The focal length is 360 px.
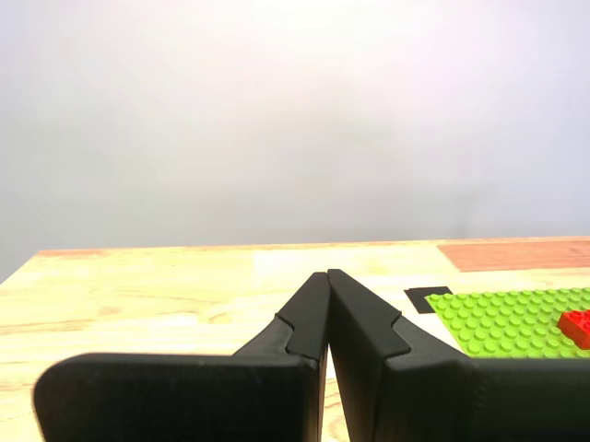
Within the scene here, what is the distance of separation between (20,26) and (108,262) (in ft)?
2.316

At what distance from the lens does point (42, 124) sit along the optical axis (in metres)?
0.889

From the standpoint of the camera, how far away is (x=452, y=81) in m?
0.952

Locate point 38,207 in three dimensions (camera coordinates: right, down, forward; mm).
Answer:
(-683, -34, 964)

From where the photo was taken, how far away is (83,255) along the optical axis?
1.586 ft

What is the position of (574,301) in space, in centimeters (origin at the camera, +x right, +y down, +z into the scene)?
(31.8, 9.2, 40.4)

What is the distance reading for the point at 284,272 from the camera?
0.452m

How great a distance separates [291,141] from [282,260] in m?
0.555

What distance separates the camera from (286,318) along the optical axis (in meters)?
0.073

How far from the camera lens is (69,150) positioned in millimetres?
917

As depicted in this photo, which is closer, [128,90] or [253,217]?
[128,90]

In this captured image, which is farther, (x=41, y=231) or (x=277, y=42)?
(x=41, y=231)

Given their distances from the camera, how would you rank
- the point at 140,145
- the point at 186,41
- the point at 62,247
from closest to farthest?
the point at 186,41 → the point at 140,145 → the point at 62,247

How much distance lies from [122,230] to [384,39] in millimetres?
863

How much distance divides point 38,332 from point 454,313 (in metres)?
0.416

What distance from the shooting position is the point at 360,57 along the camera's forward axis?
905 millimetres

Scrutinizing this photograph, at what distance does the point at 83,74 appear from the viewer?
0.856 metres

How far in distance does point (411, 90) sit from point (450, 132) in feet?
0.553

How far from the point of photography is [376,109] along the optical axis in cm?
95.9

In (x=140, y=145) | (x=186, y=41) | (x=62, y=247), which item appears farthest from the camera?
(x=62, y=247)

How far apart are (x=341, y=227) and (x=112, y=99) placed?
700 millimetres

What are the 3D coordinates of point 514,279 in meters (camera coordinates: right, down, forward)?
(0.279, 0.074, 0.452)
